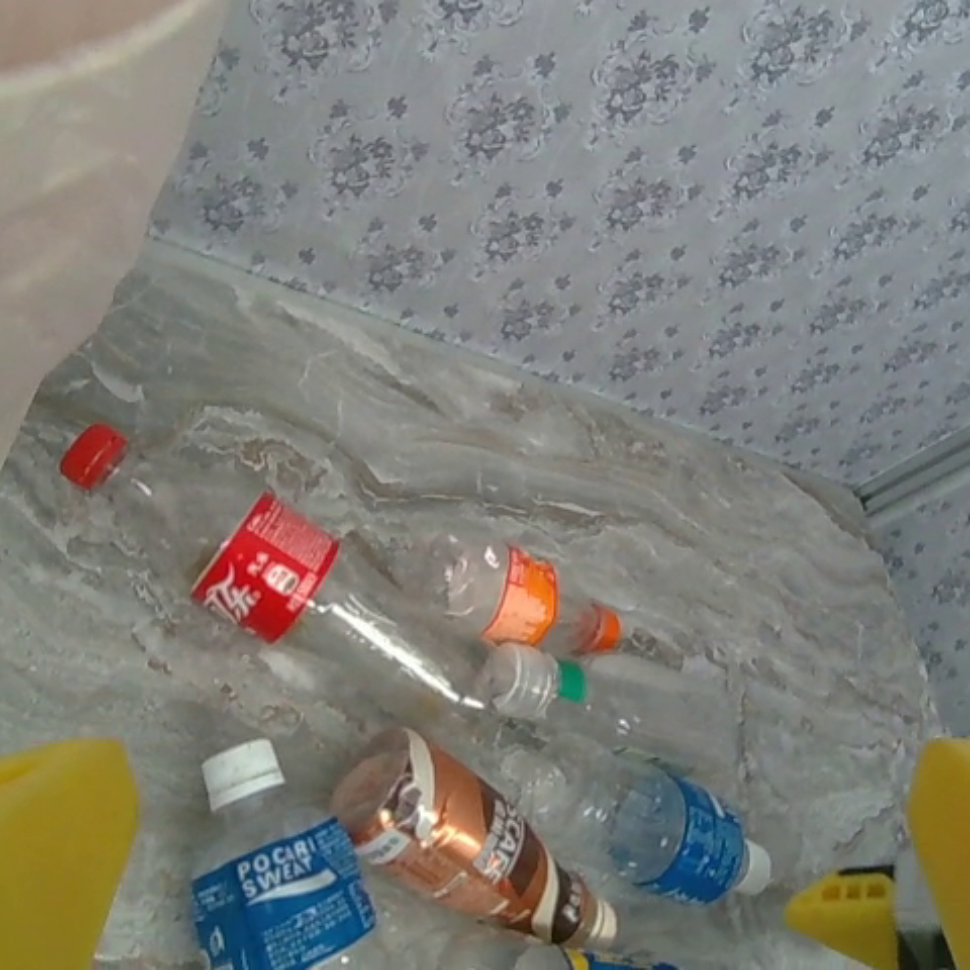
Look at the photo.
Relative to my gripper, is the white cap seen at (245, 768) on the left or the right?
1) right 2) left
2
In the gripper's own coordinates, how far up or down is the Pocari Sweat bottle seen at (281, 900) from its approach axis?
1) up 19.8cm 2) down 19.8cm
2
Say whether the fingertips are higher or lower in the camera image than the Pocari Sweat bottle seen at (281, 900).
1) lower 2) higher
2
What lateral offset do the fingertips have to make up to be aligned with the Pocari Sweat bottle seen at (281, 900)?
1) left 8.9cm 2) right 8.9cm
1
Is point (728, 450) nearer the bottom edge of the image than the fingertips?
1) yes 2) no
2
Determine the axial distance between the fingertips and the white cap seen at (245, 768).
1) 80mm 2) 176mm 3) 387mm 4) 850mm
2
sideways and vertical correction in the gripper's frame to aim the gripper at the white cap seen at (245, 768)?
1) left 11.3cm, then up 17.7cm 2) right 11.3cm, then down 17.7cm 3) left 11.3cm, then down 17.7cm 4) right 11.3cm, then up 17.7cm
3
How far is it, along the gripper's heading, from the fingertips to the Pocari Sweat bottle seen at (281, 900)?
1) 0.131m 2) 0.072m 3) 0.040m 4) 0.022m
1
